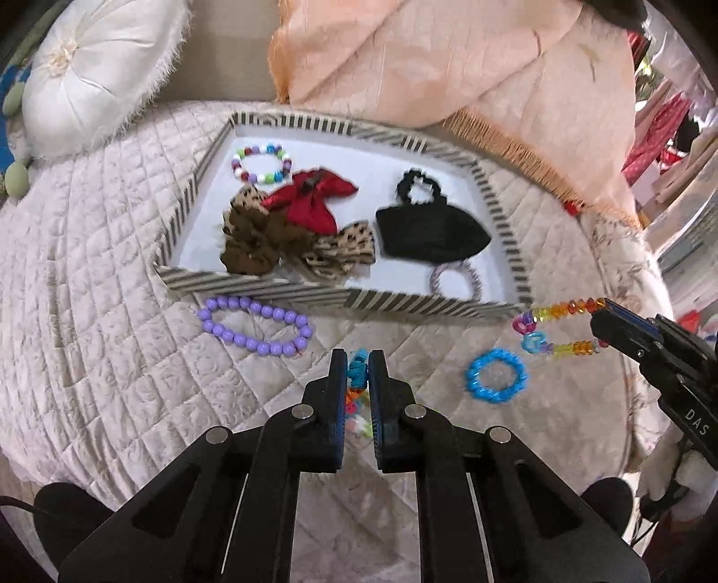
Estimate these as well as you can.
the spot at (141, 435) depth estimate = 13.2 centimeters
point-to-point distance the spot at (554, 331)–the spot at (551, 431) = 12.5 centimeters
the spot at (283, 281) distance from lens = 17.9 centimeters
the spot at (469, 119) distance from viewpoint = 35.6 centimeters
lens-to-spot at (349, 338) distance = 21.1 centimeters
direct distance the spot at (349, 338)–the spot at (283, 281) = 6.8 centimeters
range to the spot at (459, 253) = 25.3 centimeters
true distance the spot at (469, 119) to the spot at (459, 253) = 27.8 centimeters
